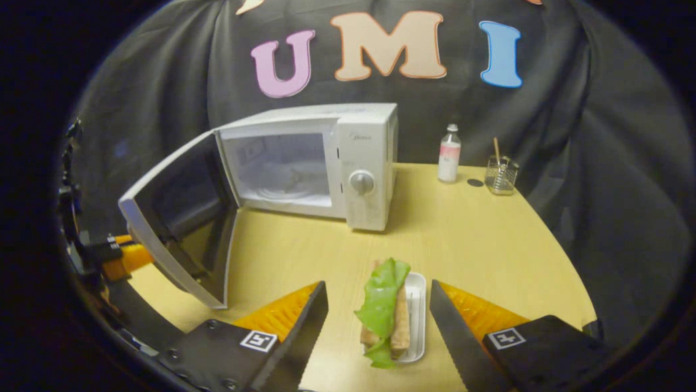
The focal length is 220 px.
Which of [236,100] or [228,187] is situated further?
[236,100]

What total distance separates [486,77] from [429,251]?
0.65 m

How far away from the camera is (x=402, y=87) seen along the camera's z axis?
1.967 feet

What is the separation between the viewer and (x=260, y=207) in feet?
1.74

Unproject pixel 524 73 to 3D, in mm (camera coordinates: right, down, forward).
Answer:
(579, -490, 423)

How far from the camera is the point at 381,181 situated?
0.37 m

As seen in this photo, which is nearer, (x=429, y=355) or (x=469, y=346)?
(x=469, y=346)

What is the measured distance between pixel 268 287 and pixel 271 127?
0.34 metres

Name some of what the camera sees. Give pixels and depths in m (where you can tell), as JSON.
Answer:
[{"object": "little clear bottle", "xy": [449, 154]}, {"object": "small white plastic tray", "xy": [416, 316], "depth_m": 0.244}, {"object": "round yellow wooden table", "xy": [485, 239], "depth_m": 0.380}, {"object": "big white microwave oven", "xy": [324, 162]}, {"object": "wire cup", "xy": [501, 174]}]

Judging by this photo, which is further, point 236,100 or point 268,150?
point 236,100

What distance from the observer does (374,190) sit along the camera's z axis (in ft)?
1.27

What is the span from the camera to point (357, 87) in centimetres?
63.5

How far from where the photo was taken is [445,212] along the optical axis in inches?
19.12

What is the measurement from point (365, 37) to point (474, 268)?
785 millimetres

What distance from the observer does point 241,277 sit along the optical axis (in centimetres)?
34.7

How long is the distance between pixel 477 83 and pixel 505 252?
1.947 ft

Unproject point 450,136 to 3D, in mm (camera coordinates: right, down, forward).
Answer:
(294, -202, 553)

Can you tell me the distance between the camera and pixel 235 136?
0.42 metres
